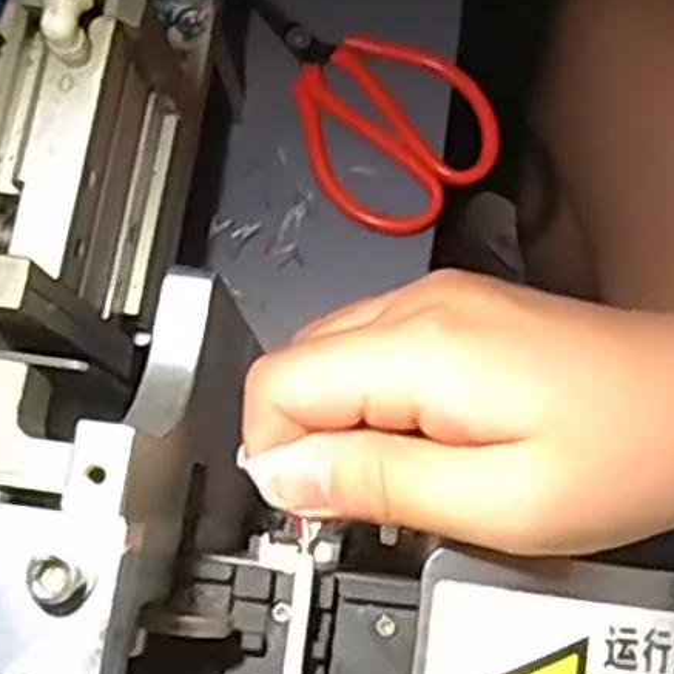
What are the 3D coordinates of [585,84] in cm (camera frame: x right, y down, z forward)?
(13.8, -14.0, 55.8)

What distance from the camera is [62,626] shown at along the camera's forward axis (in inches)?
7.04

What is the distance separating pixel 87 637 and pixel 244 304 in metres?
0.243

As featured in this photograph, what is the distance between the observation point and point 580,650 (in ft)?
0.785

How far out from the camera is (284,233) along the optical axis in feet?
1.351

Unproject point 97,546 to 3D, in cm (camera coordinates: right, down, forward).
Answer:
(-4.2, 3.7, 18.5)

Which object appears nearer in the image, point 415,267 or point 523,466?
point 523,466

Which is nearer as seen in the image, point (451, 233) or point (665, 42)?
point (665, 42)

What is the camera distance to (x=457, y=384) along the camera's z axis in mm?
220

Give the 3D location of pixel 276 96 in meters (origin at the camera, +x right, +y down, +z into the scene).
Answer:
(-0.025, -0.099, 0.419)

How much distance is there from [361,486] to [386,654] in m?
0.048

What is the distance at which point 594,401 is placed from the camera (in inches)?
8.61

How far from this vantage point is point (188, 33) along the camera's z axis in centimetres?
34.7

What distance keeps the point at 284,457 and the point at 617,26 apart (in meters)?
0.395

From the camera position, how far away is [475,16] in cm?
99.1

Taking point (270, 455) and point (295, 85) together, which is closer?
point (270, 455)

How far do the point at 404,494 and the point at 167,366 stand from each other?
61 mm

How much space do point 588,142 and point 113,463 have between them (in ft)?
1.419

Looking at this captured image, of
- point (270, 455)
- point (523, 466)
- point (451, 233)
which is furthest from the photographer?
point (451, 233)

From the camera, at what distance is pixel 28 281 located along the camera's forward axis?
22.4 cm

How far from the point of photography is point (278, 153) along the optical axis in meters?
0.416

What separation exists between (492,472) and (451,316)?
0.035m

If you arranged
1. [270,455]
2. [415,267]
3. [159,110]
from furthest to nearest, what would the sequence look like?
1. [415,267]
2. [159,110]
3. [270,455]
